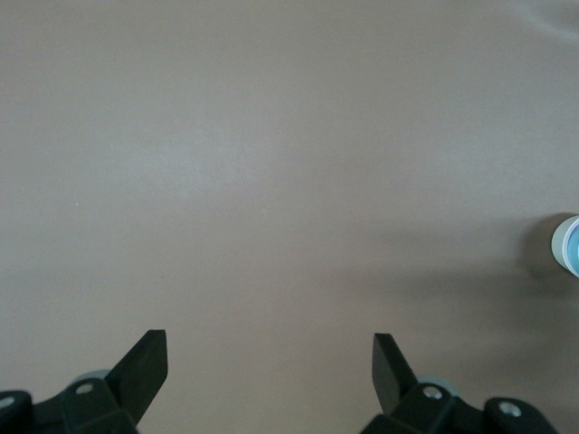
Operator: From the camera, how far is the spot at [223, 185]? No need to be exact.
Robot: It's roughly 625 millimeters from the lens.
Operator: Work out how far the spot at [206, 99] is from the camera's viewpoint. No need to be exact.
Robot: Approximately 616 millimeters.
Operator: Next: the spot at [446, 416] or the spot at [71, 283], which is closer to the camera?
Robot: The closer one is the spot at [446, 416].
